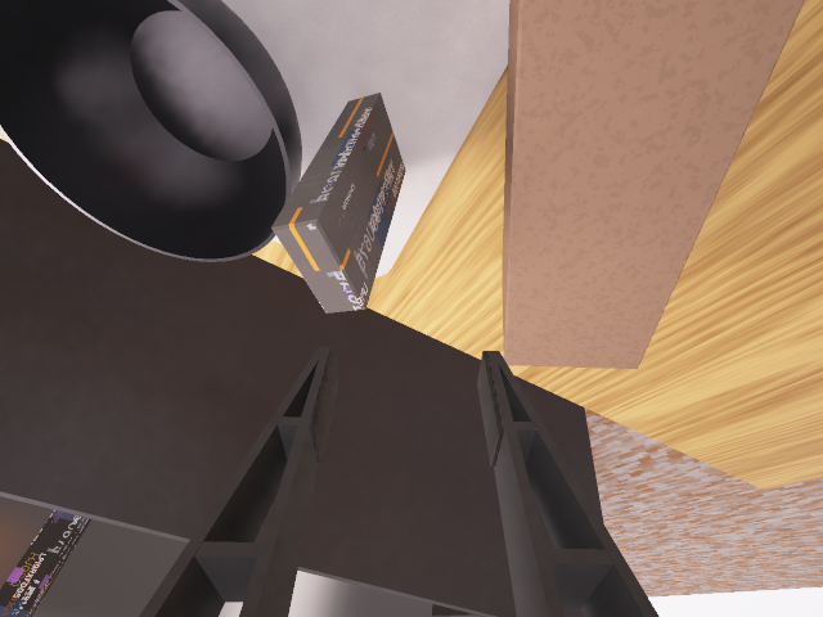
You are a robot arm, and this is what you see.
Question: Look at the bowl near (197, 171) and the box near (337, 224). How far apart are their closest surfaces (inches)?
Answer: 0.4

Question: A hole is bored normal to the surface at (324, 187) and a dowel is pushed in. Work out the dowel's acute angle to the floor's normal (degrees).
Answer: 90

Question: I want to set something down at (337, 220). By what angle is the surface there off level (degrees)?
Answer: 90

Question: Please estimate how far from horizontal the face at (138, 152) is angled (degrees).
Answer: 51

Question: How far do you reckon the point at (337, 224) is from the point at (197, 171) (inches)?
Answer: 4.9

